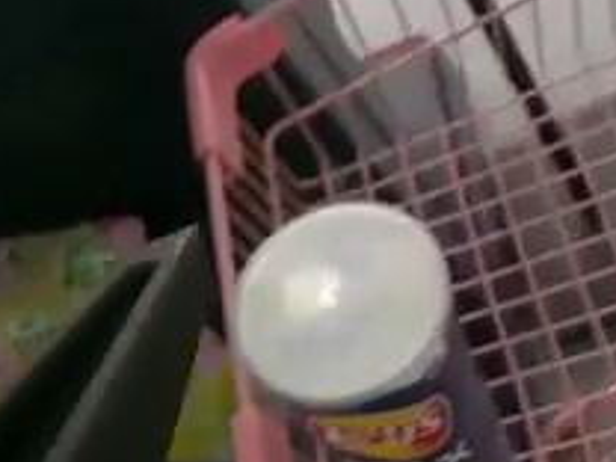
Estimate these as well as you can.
Tell me how far into the scene the spot at (247, 442) sits, measured from the camera. Tell me briefly. That's 16.8 in.
Calculate the distance from the spot at (413, 436) to the spot at (445, 395). Tell me briefly. Close to 0.9 in.
Distance of the spot at (220, 93) from the lens? Tell me briefly. About 22.1 in.
Next, the distance between the spot at (223, 137) and the spot at (368, 445). Tell me briefly. I get 9.4 in.
